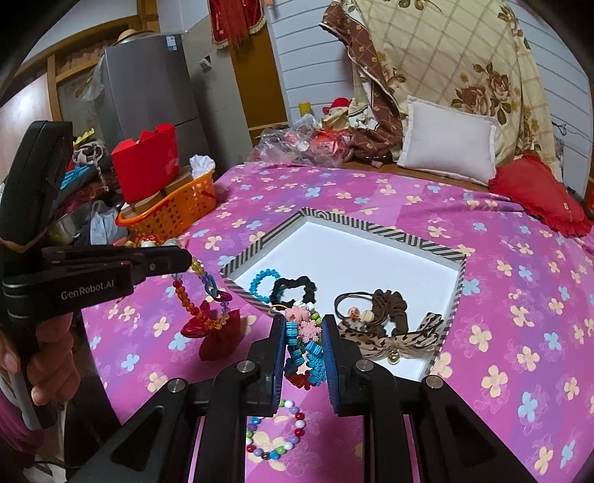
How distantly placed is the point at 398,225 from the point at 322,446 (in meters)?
0.402

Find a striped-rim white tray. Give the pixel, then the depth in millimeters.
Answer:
(378, 230), 378 millimeters

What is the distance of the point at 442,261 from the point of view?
31.8 cm

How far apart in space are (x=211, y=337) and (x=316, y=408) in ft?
0.534

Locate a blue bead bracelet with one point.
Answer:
(261, 284)

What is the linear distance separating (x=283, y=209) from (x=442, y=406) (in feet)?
1.816

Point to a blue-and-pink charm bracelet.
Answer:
[302, 342]

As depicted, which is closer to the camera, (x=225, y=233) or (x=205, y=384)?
(x=205, y=384)

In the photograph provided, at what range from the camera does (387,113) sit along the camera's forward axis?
751 millimetres

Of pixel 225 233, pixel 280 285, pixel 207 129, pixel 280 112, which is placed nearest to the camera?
pixel 280 285

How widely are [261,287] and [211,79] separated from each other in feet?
5.609

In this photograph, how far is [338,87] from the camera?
0.902m

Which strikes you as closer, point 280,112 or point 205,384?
point 205,384

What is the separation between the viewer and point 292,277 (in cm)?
36.8

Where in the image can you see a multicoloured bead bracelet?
[276, 431]

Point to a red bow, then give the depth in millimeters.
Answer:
(215, 334), 283 millimeters

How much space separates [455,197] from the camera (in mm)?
471

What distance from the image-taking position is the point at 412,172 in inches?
29.00

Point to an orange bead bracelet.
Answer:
(202, 297)

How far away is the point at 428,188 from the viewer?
52.1 centimetres

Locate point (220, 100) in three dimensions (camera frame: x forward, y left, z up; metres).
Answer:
(1.284, 0.567, 1.184)

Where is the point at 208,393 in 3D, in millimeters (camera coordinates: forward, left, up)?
(65, 31, -44)

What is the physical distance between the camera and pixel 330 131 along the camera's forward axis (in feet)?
2.972
